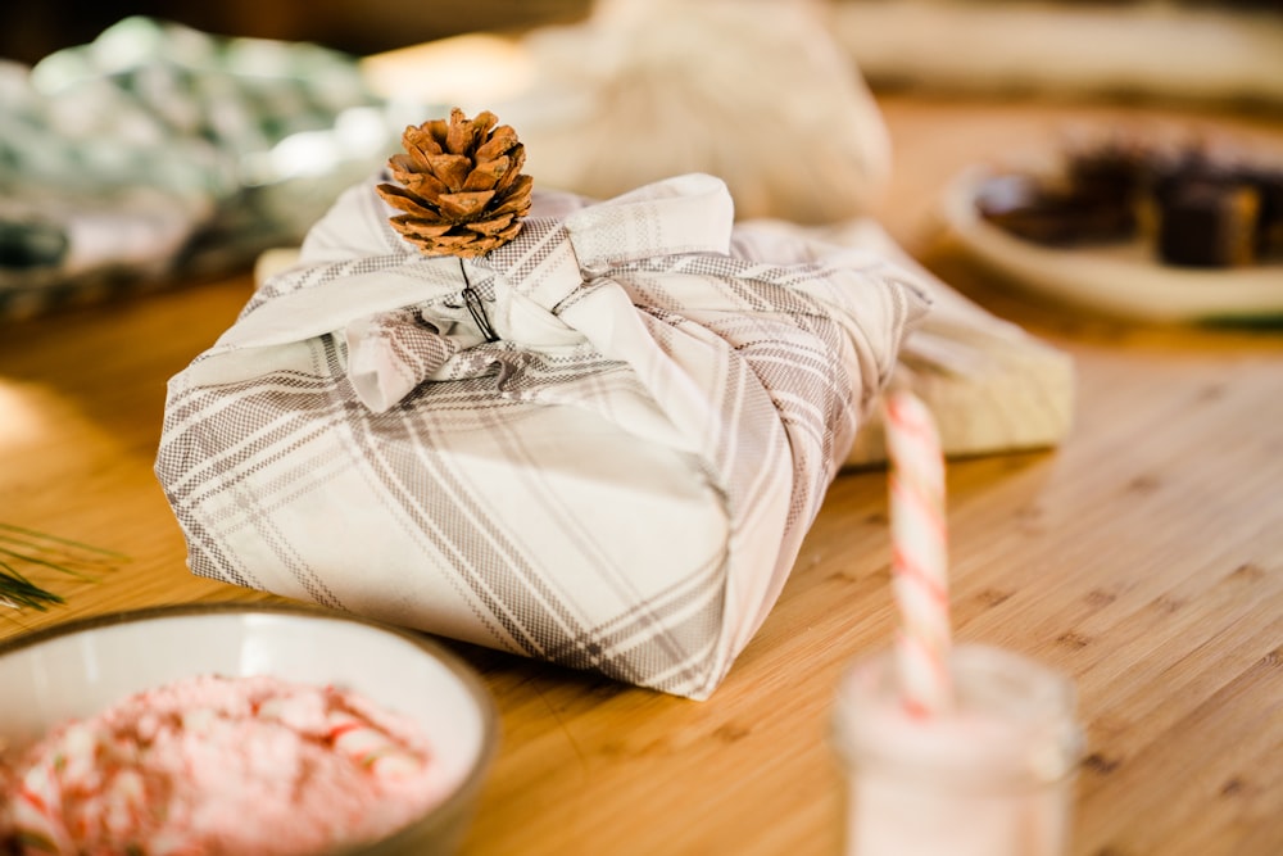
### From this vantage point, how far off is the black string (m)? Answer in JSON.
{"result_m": 0.657}

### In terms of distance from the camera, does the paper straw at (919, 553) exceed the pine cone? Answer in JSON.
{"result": false}

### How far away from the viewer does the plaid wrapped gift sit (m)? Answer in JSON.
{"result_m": 0.624}

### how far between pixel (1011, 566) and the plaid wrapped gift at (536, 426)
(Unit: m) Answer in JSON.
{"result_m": 0.190}

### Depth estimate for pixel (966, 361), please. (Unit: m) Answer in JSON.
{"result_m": 0.804}

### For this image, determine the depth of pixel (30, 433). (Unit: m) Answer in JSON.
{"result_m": 0.832}

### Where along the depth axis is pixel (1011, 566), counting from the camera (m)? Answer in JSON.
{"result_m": 0.717}

